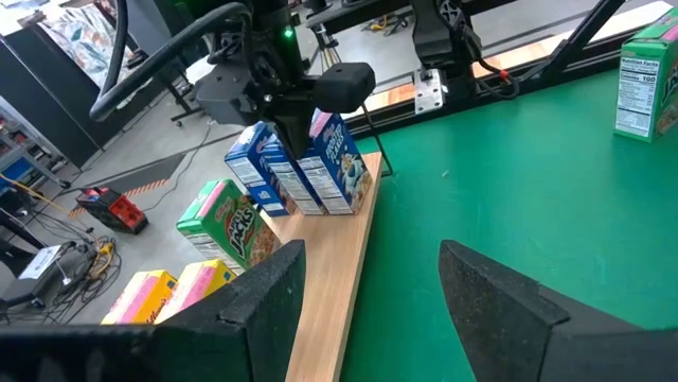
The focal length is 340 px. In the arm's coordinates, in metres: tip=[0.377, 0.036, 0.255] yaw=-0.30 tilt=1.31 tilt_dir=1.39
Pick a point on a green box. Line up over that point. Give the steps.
Green box: pixel (225, 221)
Going straight down, the gripper lands: below the picture
Gap right in the picture ~ -0.203 m
Gap up in the picture ~ 0.221 m
Picture right, in the arm's axes = (cos(yaw), sin(yaw)) = (cos(-0.30), sin(-0.30)) = (0.955, -0.296)
Picture up, in the arm's axes = (-sin(yaw), cos(yaw)) = (0.296, 0.955)
Move = gap right * picture right + gap up * picture up = -0.203 * (0.955, -0.296) + 0.221 * (0.296, 0.955) = (-0.128, 0.271) m
New position = tip + move = (0.377, 0.036) + (-0.128, 0.271) = (0.249, 0.307) m
Distance to move = sqrt((-0.128)**2 + 0.271**2) = 0.300 m
Lined up before moving (within 0.02 m)? 0.300 >= 0.02, so no
